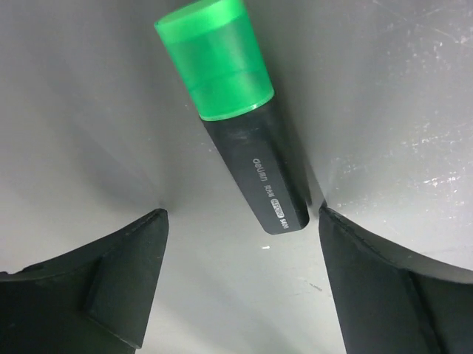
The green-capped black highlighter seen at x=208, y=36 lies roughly 93 millimeters from the fingertips.
